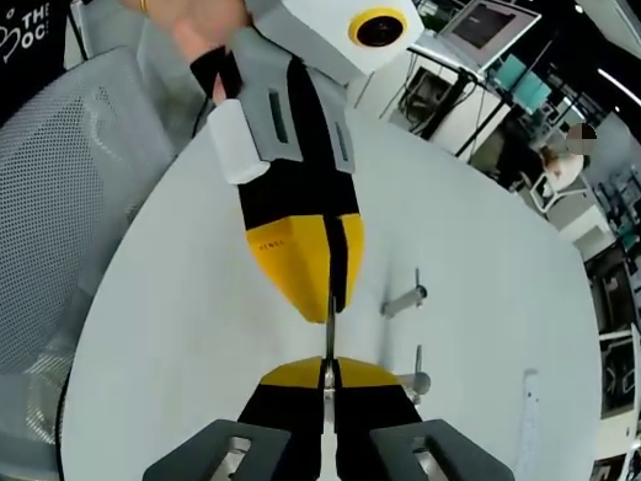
Depth estimate for the surface at (409, 293), please. Report lengths in centimeters. A rough figure will do.
23 centimeters
Tell me how far into the scene the surface at (231, 353) sits, measured from the camera. Report lengths in centimeters. A rough figure will do.
20 centimeters
i need the depth for the surface at (123, 235)
Report lengths in centimeters. A rough figure will do.
24 centimeters
Okay, the surface at (222, 314) versus the surface at (412, 250): which one's closer to the camera?
The surface at (222, 314)
Which one is less deep in the scene, the surface at (262, 368) or the surface at (517, 201)?
The surface at (262, 368)
How much is the distance from the surface at (409, 293) to the surface at (123, 235), in centimeters? A rough figure will do.
31 centimeters
